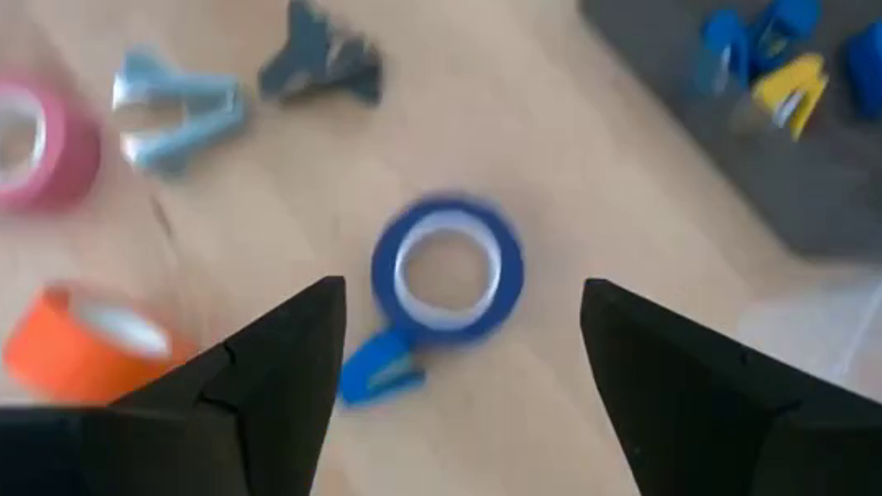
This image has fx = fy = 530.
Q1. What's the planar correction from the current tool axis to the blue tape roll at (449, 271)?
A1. 0.001 m right, then 0.052 m down.

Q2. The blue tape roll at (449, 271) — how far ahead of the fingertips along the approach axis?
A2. 0.118 m.

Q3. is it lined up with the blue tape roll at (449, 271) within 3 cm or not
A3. No.

